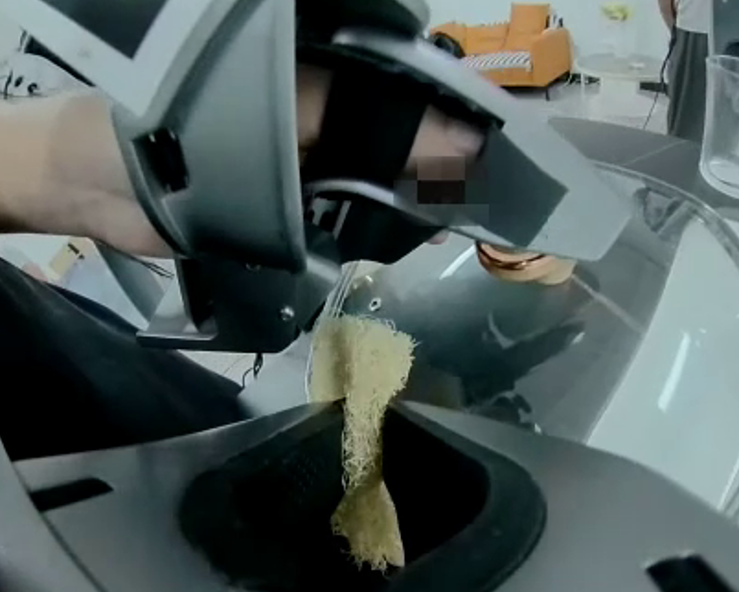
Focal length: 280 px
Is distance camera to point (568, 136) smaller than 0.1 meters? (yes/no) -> no
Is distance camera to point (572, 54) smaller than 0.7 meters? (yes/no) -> no
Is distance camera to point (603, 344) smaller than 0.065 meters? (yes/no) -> no
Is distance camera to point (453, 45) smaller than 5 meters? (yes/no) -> yes
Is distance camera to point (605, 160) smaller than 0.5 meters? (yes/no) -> yes
